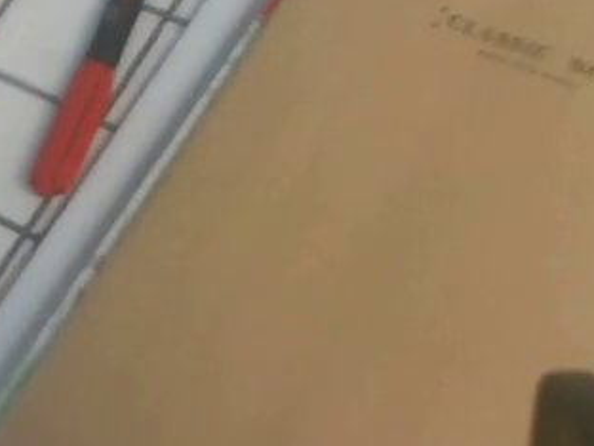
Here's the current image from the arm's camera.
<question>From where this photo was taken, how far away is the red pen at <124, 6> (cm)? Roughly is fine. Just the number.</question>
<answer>35</answer>
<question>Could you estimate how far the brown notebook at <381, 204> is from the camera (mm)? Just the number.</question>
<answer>300</answer>
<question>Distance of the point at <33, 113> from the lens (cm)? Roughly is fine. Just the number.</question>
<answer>34</answer>
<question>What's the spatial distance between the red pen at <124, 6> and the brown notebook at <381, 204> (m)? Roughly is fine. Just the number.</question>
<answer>0.11</answer>
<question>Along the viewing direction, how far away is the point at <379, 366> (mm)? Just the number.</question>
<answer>281</answer>
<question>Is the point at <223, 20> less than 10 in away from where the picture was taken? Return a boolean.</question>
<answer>False</answer>
